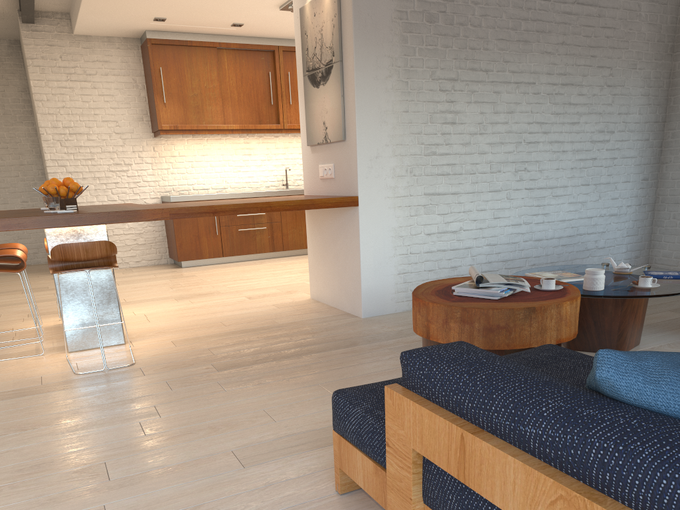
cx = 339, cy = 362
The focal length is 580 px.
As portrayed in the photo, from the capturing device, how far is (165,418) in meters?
2.76

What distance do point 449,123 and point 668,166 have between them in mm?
2552

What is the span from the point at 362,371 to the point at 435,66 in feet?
8.17

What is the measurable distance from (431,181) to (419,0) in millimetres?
1225

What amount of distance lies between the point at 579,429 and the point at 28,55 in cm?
796

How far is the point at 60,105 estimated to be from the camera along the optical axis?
7.03m

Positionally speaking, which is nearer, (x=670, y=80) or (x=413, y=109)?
(x=413, y=109)

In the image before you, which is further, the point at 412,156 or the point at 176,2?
the point at 176,2

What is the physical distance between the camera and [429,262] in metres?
4.67

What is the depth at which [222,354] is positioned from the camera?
147 inches

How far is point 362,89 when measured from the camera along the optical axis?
4.04m

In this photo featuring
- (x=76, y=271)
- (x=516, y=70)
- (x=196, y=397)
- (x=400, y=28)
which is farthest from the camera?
(x=516, y=70)

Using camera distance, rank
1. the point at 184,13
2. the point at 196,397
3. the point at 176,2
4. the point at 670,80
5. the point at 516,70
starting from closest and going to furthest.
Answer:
the point at 196,397 < the point at 516,70 < the point at 670,80 < the point at 176,2 < the point at 184,13

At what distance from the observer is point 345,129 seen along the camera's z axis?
424 centimetres

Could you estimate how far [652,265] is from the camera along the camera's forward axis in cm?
586

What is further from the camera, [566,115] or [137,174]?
[137,174]

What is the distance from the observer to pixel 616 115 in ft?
17.0

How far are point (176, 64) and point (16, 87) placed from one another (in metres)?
2.66

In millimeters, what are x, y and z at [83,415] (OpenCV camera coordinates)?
(-1259, 257, 2840)

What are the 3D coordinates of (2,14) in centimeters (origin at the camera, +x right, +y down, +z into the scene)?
(-397, -409, 681)

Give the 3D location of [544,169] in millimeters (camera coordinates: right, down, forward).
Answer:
(1757, -1657, 4964)

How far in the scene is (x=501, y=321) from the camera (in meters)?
2.69

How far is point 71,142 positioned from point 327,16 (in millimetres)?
4459
